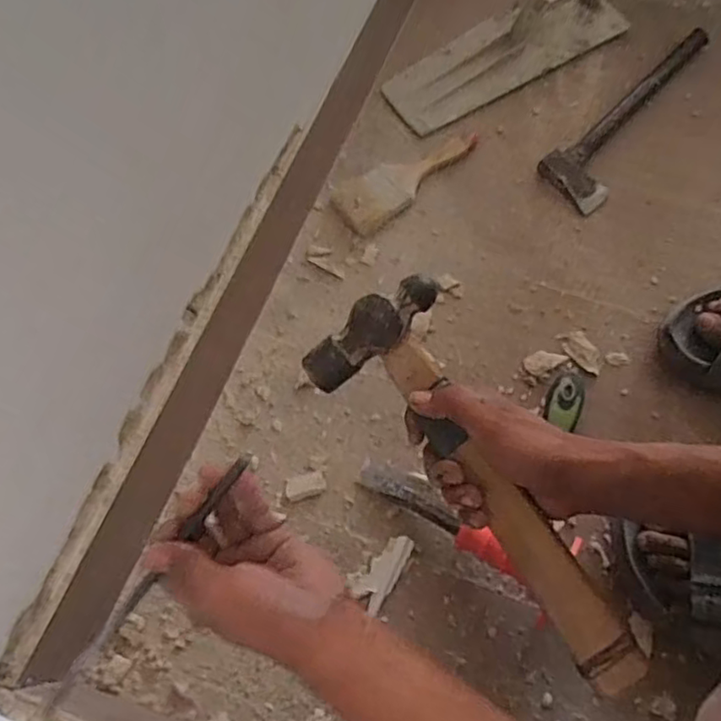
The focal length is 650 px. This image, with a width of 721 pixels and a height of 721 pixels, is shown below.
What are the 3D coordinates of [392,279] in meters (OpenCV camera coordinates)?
(0.035, -0.085, 0.672)

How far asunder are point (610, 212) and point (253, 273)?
1.508 ft

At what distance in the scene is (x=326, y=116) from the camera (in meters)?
0.84

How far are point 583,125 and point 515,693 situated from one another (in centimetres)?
60.6

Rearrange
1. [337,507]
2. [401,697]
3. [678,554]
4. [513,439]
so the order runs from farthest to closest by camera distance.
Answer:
[337,507] > [678,554] > [513,439] > [401,697]

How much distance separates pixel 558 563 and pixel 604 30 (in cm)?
66.1

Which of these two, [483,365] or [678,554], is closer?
[678,554]

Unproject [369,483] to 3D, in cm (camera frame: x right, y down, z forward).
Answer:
(1.0, 11.0, 59.1)

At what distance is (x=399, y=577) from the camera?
0.56 m

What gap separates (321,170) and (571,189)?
1.141 feet

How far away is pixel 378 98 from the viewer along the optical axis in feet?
2.48

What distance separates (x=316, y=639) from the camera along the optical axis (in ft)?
1.25

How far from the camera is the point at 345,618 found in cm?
39.1

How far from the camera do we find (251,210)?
1.919ft

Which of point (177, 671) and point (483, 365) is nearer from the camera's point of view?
point (177, 671)

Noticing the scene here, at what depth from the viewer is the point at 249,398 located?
0.63 m

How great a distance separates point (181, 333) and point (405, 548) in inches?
10.23

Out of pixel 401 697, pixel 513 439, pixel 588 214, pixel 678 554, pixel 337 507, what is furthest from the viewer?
pixel 588 214

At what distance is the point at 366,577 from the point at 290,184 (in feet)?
1.75

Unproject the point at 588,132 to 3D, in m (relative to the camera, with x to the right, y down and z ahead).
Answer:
(0.261, -0.260, 0.713)

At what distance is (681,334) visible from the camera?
593mm

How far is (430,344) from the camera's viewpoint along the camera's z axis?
637 millimetres

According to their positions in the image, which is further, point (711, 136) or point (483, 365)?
point (711, 136)
